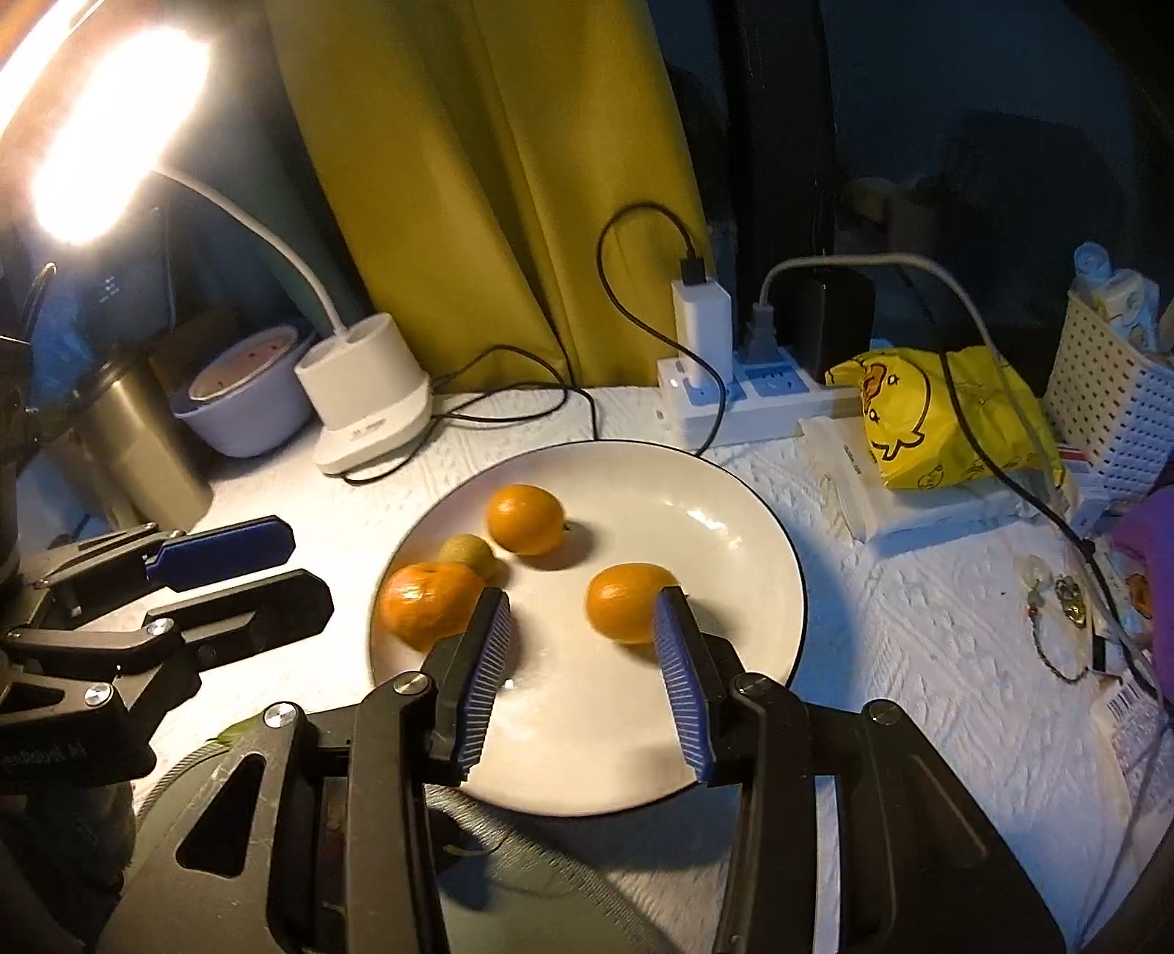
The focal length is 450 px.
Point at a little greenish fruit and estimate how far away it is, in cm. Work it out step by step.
Pixel: (468, 552)
Edges: (444, 543), (496, 565)
Apparent span = sqrt((496 - 444)**2 + (565 - 543)**2) = 56 px
Actual span ~ 2.6 cm
Depth = focal length * actual span / apparent span = 450 * 2.6 / 56 = 20.9 cm
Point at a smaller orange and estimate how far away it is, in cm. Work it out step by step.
Pixel: (628, 602)
Edges: (609, 639), (642, 562)
Apparent span = sqrt((642 - 609)**2 + (639 - 562)**2) = 84 px
Actual span ~ 3.2 cm
Depth = focal length * actual span / apparent span = 450 * 3.2 / 84 = 17.1 cm
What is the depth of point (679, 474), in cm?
21.7
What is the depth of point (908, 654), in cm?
14.5
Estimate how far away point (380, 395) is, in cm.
32.2
